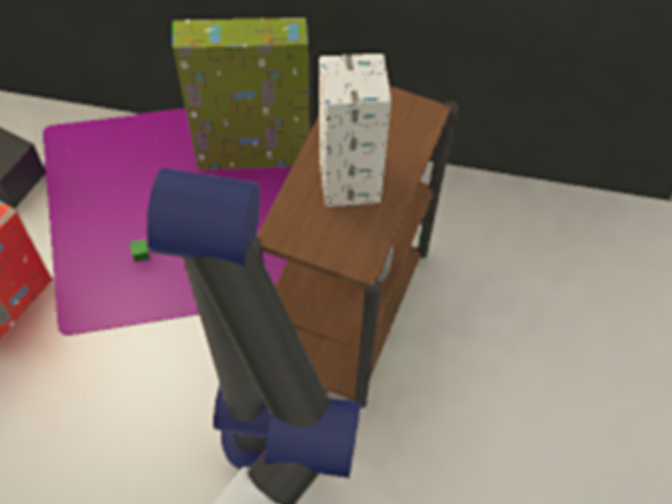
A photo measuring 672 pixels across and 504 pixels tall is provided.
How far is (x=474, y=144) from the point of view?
81.48 inches

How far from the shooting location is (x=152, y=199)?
0.798m

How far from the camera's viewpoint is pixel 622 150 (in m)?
1.993

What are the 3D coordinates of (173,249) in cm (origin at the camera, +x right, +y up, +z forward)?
(-14.0, 0.0, 81.3)

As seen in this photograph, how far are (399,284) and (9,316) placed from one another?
620mm

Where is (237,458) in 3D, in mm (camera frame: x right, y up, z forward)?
(-145, -307, 1351)

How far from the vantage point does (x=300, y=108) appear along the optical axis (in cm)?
153.0

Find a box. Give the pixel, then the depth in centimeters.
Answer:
(243, 90), 148.4 centimeters

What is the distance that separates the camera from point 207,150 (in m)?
1.609

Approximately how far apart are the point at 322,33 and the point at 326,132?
883 mm

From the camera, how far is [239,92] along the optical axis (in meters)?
1.487

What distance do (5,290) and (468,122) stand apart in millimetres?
1035

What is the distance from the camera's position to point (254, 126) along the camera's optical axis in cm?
156.2

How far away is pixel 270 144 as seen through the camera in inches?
63.24
